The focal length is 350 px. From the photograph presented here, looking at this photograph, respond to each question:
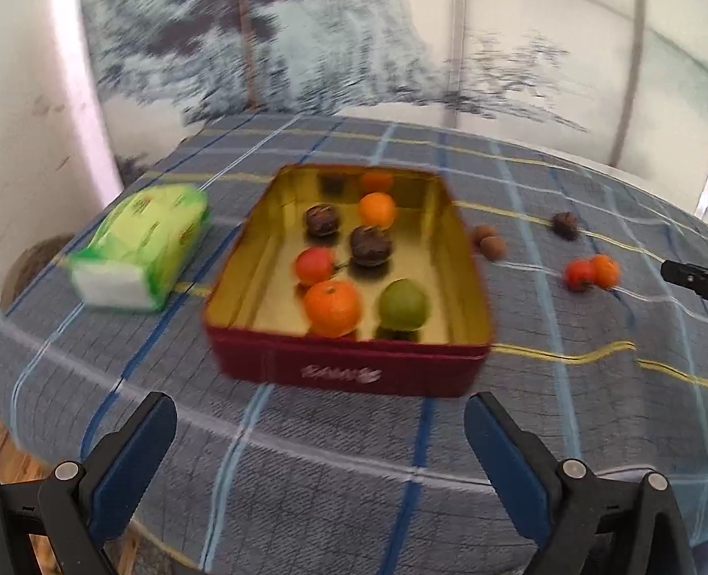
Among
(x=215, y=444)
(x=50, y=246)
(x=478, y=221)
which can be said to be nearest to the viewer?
(x=215, y=444)

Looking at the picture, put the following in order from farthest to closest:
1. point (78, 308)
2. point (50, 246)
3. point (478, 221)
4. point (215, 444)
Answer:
point (50, 246) > point (478, 221) > point (78, 308) > point (215, 444)

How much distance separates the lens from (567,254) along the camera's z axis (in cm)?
34.3

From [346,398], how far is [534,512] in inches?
6.31

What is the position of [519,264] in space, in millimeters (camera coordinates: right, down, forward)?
(166, -23, 324)

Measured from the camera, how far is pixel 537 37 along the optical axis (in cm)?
59.3

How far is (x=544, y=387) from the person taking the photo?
0.218 meters

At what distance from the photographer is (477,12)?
0.588m

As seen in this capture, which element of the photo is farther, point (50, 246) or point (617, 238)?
point (50, 246)

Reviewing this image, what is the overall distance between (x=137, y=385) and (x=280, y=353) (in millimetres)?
113

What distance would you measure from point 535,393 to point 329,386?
144mm

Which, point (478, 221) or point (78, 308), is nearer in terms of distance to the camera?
point (78, 308)

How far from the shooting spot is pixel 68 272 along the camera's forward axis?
0.952ft

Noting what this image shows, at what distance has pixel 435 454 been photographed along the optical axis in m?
0.185

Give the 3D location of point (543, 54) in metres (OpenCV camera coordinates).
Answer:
(0.472, -0.558, 0.617)

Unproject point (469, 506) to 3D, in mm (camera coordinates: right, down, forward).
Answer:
(67, 120, 160)

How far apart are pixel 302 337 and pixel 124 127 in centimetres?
98.8

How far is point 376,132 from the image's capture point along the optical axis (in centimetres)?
61.5

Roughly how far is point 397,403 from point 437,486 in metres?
0.059

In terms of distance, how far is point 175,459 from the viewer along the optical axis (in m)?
0.170

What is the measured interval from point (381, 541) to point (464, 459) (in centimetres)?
6.8

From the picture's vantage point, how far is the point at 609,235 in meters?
0.389

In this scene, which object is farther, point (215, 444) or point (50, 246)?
point (50, 246)
